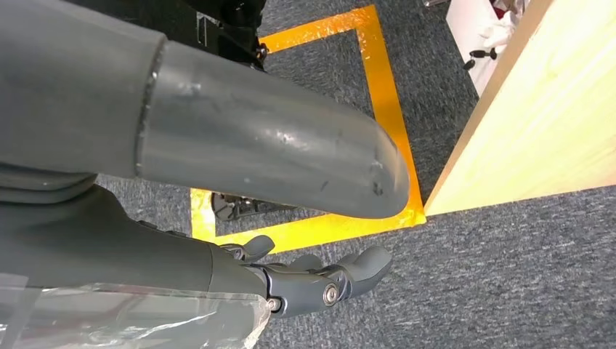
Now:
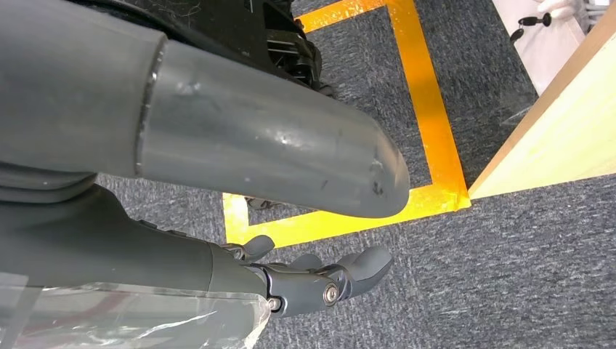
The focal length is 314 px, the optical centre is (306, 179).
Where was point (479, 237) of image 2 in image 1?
[433, 252]
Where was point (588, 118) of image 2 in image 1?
[506, 151]
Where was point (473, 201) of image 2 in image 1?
[428, 218]
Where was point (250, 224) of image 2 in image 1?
[217, 235]
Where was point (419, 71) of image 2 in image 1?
[383, 93]
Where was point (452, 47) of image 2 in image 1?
[414, 72]
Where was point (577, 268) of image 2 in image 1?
[517, 282]
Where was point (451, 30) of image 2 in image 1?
[413, 56]
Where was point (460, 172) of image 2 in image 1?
[418, 190]
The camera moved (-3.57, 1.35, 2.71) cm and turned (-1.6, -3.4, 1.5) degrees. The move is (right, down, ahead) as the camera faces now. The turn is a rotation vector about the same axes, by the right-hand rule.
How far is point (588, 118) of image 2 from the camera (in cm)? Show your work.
Match in image 1: (506, 151)
Lens distortion: small
Without the rotation = (506, 151) rotated by (1.6, 3.4, -1.5) degrees = (533, 135)
Parallax in x = 533 − 588 = -55 px
Pixels from centre = 533 − 306 = 227 px
Depth = (focal length × move right − pixels from centre × move ahead) / parallax = (314 × (-3.57) − 227 × 2.71) / (-55) = (-1120.98 − 615.17) / (-55) = -1736.15 / (-55) = 31.6 cm
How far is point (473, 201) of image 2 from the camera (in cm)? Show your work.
Match in image 1: (428, 218)
Lens distortion: small
Without the rotation = (428, 218) rotated by (1.6, 3.4, -1.5) degrees = (450, 206)
Parallax in x = 450 − 473 = -23 px
Pixels from centre = 450 − 306 = 144 px
Depth = (focal length × move right − pixels from centre × move ahead) / parallax = (314 × (-3.57) − 144 × 2.71) / (-23) = (-1120.98 − 390.24) / (-23) = -1511.22 / (-23) = 65.7 cm
